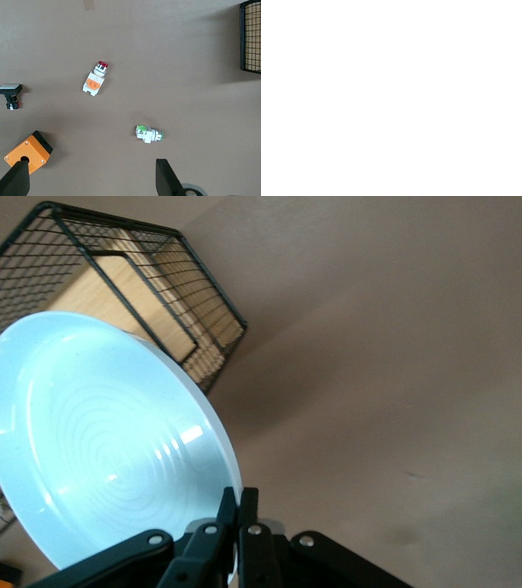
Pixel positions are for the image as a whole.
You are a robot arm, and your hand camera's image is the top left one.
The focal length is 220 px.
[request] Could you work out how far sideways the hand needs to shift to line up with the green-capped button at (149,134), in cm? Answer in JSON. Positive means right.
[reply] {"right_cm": 11.1}
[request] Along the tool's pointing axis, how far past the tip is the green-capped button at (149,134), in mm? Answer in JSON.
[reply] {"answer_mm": 350}
